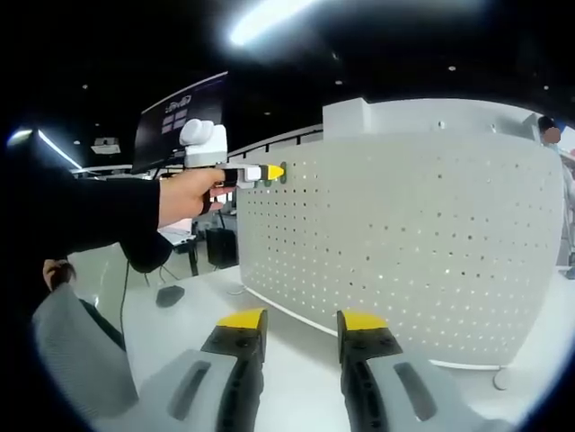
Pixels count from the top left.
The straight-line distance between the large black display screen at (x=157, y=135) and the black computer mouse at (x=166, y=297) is 68.4 centimeters.
